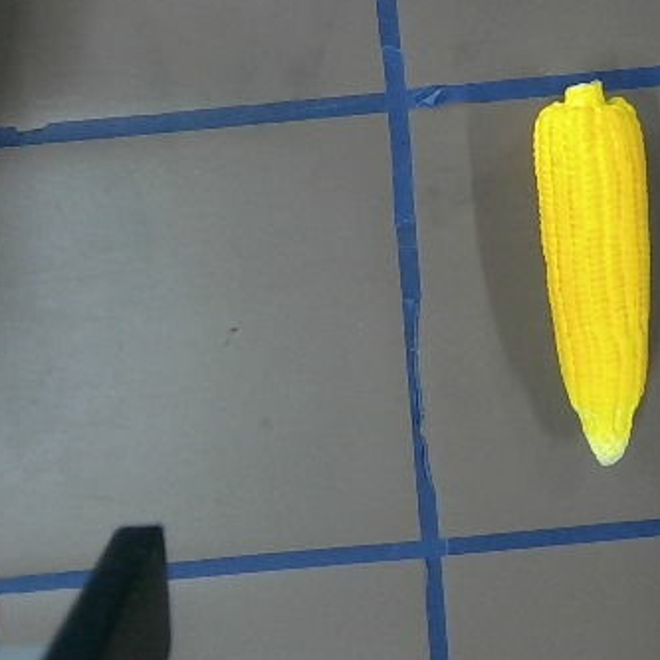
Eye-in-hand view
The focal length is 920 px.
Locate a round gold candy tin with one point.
Not in the image.
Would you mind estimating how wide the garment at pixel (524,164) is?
Garment not visible.
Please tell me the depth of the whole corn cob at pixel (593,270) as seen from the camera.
42.6 cm.
